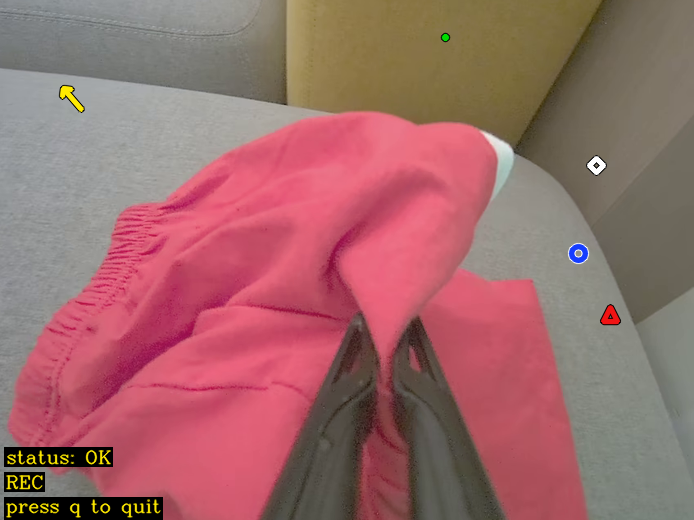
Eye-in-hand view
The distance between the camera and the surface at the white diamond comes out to 40.5 centimeters.
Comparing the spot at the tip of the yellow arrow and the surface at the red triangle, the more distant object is the spot at the tip of the yellow arrow.
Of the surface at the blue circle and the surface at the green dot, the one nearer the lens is the surface at the blue circle.
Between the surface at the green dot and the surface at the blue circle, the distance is 24.5 centimeters.
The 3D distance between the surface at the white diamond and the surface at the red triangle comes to 19.3 centimeters.
